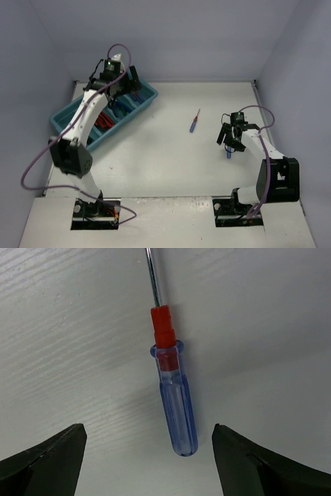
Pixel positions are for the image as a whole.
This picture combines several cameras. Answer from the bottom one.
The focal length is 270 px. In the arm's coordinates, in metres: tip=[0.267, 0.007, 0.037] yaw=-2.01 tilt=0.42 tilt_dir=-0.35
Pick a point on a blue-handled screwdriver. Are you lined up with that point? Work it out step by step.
Blue-handled screwdriver: at (177, 408)
Where the gripper would land: (150, 400)
Error right in the image ≈ 0.017 m
Error up in the image ≈ 0.000 m
Image right, in the arm's axes = (cos(yaw), sin(yaw)) = (cos(-2.01), sin(-2.01)) = (-0.425, -0.905)
Image up, in the arm's axes = (-sin(yaw), cos(yaw)) = (0.905, -0.425)
Move = error right · image right + error up · image up = 0.017 · (-0.425, -0.905) + 0.000 · (0.905, -0.425) = (-0.007, -0.015) m
Target = tip + move = (0.267, 0.007) + (-0.007, -0.015) = (0.260, -0.008) m
Distance to move = √((-0.007)² + (-0.015)²) = 0.017 m
Lined up (within 0.02 m)? 0.017 < 0.02, so yes
